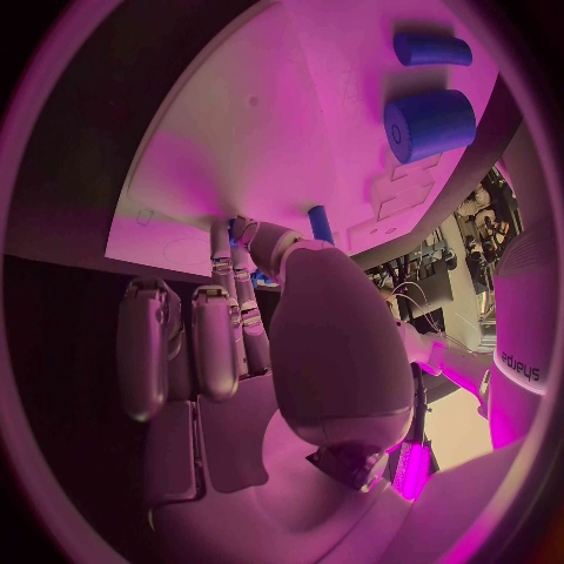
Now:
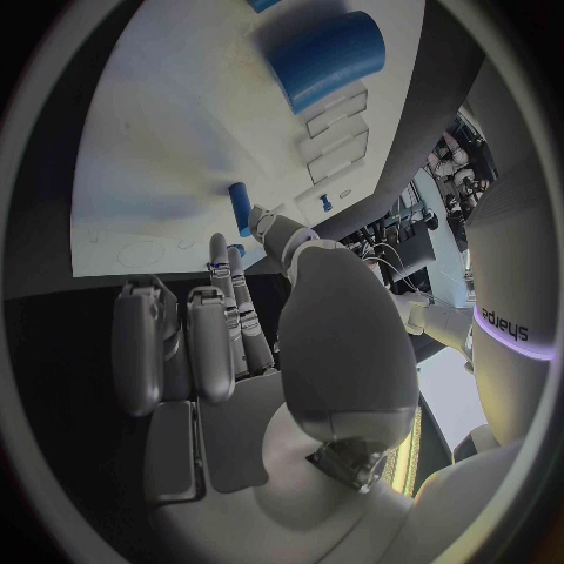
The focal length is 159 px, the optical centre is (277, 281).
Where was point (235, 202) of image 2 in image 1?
[316, 224]
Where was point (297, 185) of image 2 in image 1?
[357, 216]
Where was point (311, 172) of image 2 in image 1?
[381, 210]
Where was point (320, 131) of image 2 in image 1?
[400, 176]
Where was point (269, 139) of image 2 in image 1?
[356, 172]
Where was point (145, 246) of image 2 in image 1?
[197, 244]
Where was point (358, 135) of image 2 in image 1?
[426, 186]
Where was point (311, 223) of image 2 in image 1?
[352, 252]
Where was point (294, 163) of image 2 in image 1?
[364, 198]
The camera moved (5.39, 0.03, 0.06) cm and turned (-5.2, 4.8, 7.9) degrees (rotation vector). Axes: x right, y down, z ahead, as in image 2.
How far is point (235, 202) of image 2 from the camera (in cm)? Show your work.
In image 1: (316, 224)
Lens distortion: too large to triangulate
Estimated depth ≈ 12.8 cm
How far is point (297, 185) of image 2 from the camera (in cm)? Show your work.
In image 1: (357, 216)
Lens distortion: too large to triangulate
Estimated depth ≈ 18.8 cm
